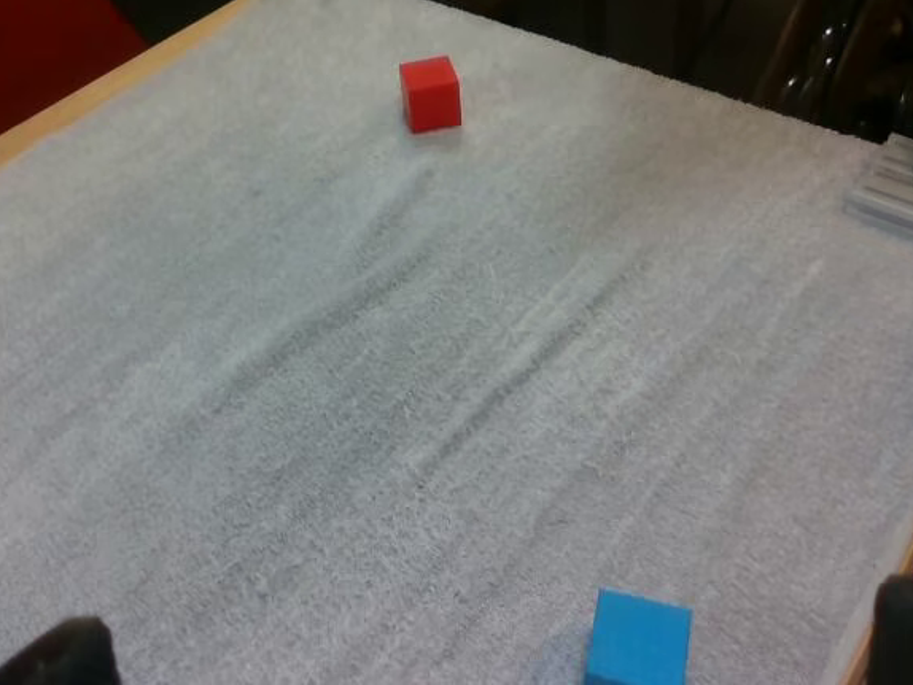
If the robot picked up the blue cube at pixel (640,636), it would carry it to the red cube at pixel (431,89) by moving it to the left in the frame.
the blue cube at pixel (640,636) is the destination; in depth from the camera, the red cube at pixel (431,89) goes closer
The way the blue cube at pixel (640,636) must go, vertically in the frame, to land at the red cube at pixel (431,89) is up.
